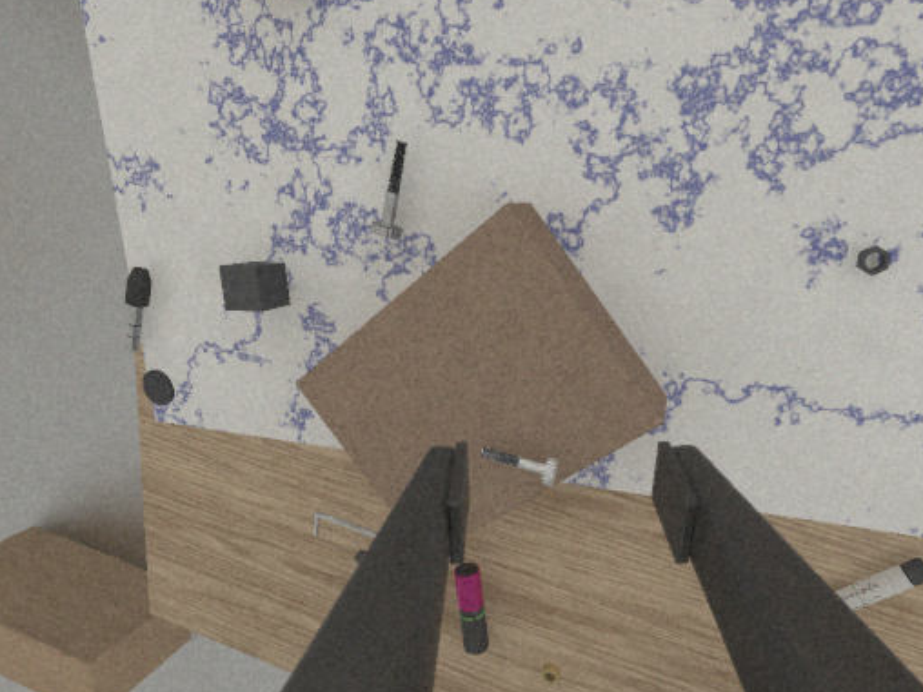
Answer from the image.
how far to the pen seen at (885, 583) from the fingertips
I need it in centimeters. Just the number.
22
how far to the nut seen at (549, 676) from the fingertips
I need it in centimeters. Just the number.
27
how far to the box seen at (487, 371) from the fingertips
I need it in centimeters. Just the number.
14
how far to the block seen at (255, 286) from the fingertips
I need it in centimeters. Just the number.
23
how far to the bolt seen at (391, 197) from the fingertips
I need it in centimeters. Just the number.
19
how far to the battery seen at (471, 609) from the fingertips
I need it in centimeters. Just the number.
23
